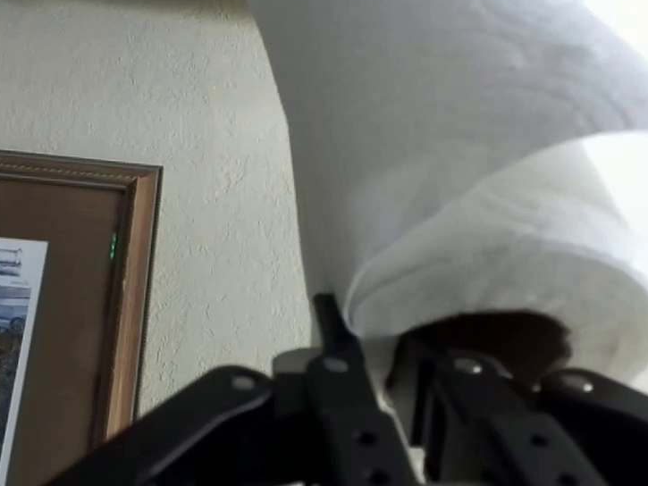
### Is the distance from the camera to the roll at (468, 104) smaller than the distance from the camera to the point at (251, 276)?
Yes

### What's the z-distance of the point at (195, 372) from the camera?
About 24.4 inches

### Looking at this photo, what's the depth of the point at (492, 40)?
About 5.4 inches

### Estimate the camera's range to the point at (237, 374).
About 4.7 inches

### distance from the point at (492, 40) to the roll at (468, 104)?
About 0.7 inches

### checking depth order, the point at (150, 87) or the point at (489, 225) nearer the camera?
The point at (489, 225)

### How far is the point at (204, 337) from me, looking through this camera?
About 25.1 inches

